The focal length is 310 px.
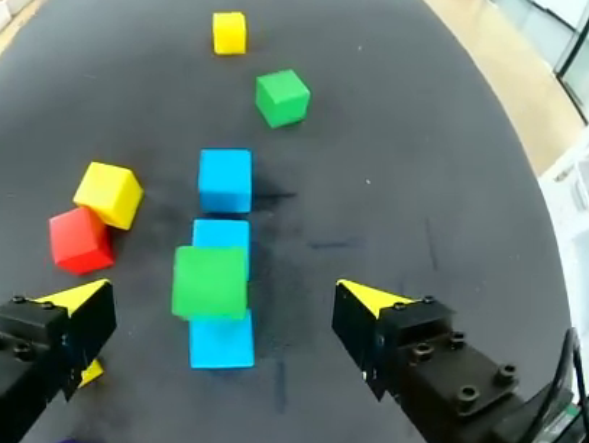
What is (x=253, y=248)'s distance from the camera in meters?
0.193

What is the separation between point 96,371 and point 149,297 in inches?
2.42

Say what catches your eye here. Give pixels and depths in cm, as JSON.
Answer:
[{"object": "stacked green cube", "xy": [209, 281], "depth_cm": 12.2}]

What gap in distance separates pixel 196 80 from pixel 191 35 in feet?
0.261

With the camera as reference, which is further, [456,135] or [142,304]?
[456,135]

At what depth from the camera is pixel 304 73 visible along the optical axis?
0.870 ft

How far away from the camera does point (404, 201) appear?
0.734ft

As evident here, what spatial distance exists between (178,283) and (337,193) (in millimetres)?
134

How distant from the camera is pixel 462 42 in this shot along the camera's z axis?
1854 mm

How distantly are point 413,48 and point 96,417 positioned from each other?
466mm

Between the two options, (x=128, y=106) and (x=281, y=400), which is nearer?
(x=281, y=400)

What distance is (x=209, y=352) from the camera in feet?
0.449

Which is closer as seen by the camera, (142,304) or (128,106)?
(142,304)

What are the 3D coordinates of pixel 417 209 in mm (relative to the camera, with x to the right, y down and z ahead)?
(95, -7, 223)

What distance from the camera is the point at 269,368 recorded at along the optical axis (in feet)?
0.544

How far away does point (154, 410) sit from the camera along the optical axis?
0.142 metres

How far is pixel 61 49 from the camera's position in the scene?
24.3 centimetres

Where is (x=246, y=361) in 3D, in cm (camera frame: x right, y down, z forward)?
(-2.0, 7.0, 13.9)
